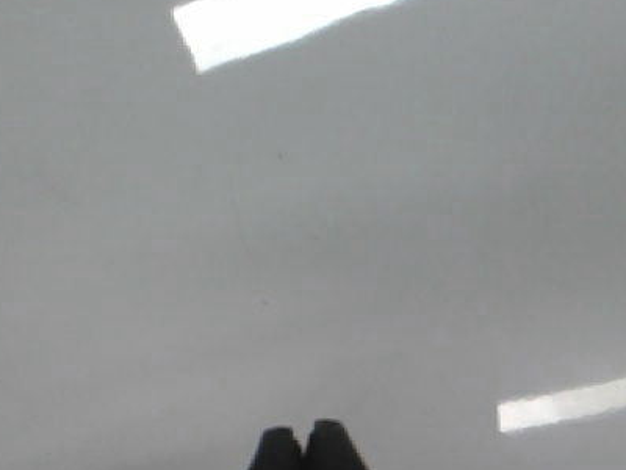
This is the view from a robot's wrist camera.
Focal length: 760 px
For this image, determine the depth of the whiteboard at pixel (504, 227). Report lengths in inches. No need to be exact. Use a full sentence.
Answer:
The whiteboard at pixel (504, 227) lies at roughly 8 in from the camera.
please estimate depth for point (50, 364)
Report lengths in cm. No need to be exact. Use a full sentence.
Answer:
The depth of point (50, 364) is 21 cm.
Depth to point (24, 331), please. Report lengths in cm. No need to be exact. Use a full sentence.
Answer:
In this image, the depth of point (24, 331) is roughly 22 cm.
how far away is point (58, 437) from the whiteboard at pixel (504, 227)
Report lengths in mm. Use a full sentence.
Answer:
As the crow flies, the whiteboard at pixel (504, 227) to point (58, 437) is 135 mm.
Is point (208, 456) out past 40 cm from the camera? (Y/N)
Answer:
N
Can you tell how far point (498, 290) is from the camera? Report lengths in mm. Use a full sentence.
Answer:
Point (498, 290) sits 199 mm from the camera.
